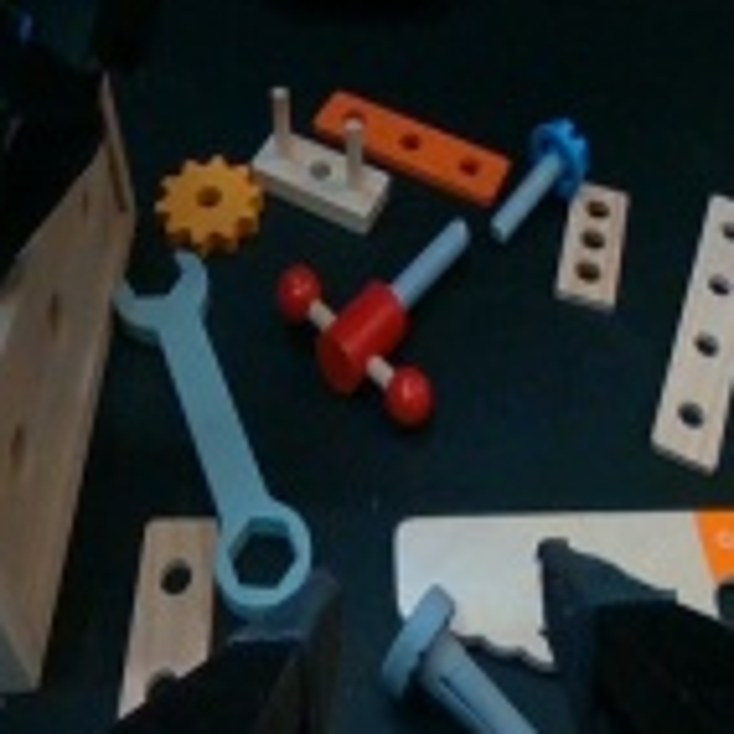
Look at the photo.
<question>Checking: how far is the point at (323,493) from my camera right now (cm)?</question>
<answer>approx. 30.9 centimeters</answer>
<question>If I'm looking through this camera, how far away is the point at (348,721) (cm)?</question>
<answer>approx. 26.0 centimeters</answer>
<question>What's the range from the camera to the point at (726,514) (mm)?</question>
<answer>approx. 297 millimeters</answer>
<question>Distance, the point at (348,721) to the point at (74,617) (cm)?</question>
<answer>approx. 10.0 centimeters</answer>
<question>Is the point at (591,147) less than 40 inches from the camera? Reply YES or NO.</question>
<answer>YES</answer>
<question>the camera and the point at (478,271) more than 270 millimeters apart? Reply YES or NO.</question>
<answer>YES</answer>
